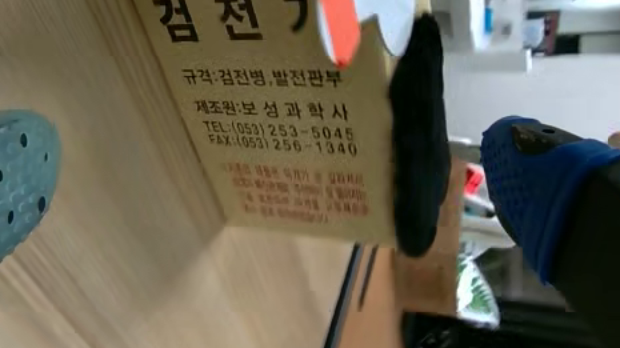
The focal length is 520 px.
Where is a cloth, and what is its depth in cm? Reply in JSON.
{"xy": [416, 132], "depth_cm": 21.0}
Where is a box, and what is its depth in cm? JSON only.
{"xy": [270, 82], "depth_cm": 21.2}
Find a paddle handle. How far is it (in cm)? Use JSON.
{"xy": [338, 19], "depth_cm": 13.9}
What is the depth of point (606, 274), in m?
0.079
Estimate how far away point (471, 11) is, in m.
2.234
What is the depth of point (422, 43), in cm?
22.4
